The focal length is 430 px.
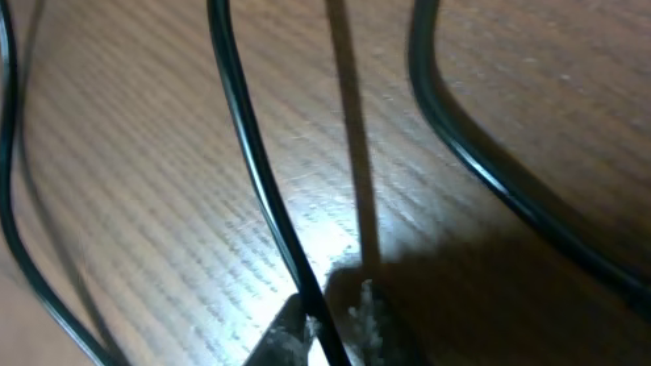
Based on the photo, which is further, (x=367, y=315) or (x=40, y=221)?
(x=40, y=221)

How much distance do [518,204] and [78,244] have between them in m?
0.13

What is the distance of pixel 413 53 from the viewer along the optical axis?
91mm

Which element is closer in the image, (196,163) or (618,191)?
(618,191)

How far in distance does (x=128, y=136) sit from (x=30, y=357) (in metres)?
0.09

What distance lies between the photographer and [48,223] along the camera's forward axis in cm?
13.8

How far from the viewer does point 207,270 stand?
4.49 inches

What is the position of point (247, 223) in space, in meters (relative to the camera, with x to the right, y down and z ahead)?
(-0.020, 0.010, 0.109)

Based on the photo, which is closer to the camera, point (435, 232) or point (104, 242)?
point (435, 232)

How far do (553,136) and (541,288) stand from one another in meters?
0.03

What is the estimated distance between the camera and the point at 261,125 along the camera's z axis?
107mm

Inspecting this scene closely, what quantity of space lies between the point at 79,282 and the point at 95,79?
2.48 inches

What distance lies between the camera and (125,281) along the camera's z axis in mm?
126

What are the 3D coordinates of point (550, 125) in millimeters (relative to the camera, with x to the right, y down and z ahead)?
(44, -11, 82)

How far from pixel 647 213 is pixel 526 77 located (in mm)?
33

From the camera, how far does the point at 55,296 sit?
0.449 ft

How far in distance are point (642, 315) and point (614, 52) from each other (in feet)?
0.16

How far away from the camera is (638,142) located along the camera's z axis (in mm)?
77

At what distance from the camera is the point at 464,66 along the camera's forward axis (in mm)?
88

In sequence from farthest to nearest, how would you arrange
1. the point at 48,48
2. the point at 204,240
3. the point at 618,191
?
the point at 48,48, the point at 204,240, the point at 618,191

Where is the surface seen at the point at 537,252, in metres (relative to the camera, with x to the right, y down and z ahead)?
(0.042, 0.014, 0.084)

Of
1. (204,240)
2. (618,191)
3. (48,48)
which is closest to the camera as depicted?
(618,191)

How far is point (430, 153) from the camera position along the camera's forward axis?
0.299 ft
